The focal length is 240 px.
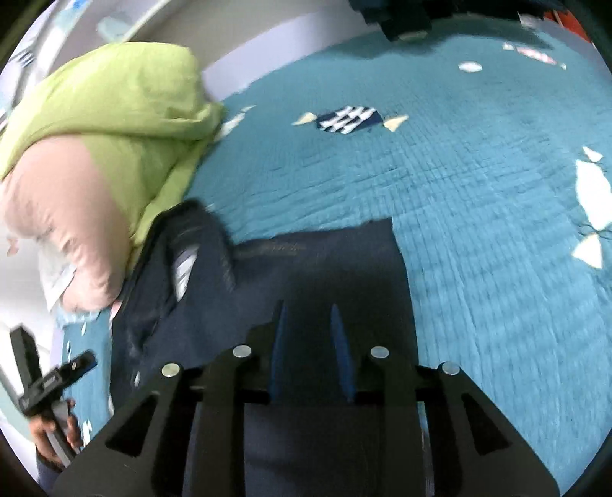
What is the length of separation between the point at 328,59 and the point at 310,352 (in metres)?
0.586

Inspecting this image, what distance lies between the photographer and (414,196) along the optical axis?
0.178 m

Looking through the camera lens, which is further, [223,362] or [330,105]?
[330,105]

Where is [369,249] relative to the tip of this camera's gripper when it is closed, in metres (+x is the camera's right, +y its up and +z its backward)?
(0.046, 0.037, -0.044)

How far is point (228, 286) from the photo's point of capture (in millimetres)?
205

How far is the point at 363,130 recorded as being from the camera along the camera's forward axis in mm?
244

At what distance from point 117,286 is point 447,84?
0.602 metres

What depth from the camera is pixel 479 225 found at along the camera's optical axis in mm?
142

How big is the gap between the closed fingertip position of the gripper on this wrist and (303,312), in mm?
29

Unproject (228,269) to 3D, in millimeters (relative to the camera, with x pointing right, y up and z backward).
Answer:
(-74, -19, -213)

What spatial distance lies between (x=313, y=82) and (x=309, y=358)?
1.502 feet

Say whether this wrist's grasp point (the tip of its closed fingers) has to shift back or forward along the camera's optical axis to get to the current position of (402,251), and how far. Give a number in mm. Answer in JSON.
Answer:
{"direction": "forward", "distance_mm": 35}

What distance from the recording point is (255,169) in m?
0.303

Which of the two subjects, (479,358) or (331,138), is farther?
(331,138)

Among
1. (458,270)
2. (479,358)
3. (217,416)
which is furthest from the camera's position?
(458,270)

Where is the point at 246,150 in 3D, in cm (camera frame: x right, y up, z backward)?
(-9.5, 15.6, -34.3)

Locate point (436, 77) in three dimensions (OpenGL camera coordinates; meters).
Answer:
(0.189, 0.252, -0.236)

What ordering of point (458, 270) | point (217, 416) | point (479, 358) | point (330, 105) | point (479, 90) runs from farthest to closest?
1. point (330, 105)
2. point (479, 90)
3. point (458, 270)
4. point (479, 358)
5. point (217, 416)

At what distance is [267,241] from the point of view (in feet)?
0.737

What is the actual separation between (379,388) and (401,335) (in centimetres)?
8.2

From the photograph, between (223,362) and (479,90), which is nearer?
(223,362)

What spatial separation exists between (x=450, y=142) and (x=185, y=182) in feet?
1.351

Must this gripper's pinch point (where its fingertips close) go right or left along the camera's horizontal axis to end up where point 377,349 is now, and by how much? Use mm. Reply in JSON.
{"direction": "right", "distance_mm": 24}

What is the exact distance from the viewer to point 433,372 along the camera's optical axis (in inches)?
2.57

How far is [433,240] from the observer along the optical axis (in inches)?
6.13

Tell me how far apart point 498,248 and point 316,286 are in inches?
5.43

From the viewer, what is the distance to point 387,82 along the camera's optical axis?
10.78 inches
